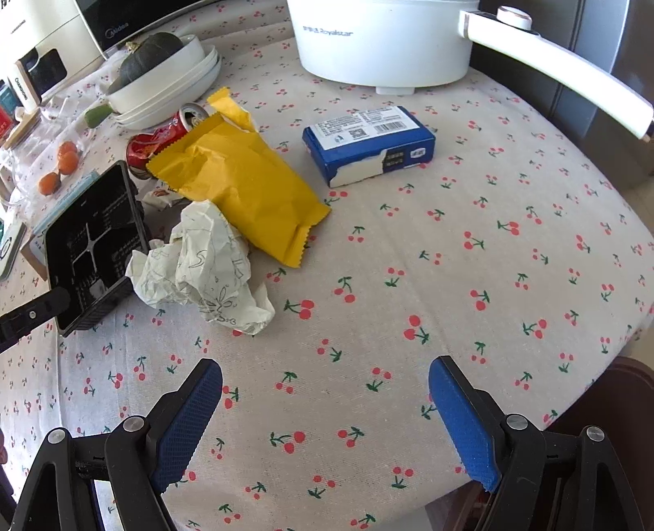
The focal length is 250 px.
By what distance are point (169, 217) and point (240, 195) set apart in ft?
0.320

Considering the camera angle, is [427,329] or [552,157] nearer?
[427,329]

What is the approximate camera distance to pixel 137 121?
0.282 metres

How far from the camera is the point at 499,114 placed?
0.788 feet

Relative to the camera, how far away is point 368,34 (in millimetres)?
207

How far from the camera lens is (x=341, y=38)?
21.8cm

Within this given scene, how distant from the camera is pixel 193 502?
0.387ft

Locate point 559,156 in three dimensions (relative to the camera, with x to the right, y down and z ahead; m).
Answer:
(0.230, -0.117, 0.204)

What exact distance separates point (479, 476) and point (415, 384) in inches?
3.05

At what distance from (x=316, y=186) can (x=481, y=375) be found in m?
0.168

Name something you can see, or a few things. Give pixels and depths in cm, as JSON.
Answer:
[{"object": "tray", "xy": [92, 245], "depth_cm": 16.9}, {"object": "blue box", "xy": [368, 143], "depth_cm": 19.5}, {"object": "white pot", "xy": [384, 45], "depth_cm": 21.4}, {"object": "bag", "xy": [241, 180], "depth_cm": 17.2}, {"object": "round table", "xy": [511, 196], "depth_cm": 18.7}, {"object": "wad", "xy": [204, 266], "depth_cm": 14.8}]

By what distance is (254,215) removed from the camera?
17.5 centimetres

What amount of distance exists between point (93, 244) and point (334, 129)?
0.207 metres

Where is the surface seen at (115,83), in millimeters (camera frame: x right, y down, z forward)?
(-302, -273, 266)

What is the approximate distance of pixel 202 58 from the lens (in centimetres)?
28.7

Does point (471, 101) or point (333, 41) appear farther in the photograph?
point (471, 101)

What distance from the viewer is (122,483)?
0.041m
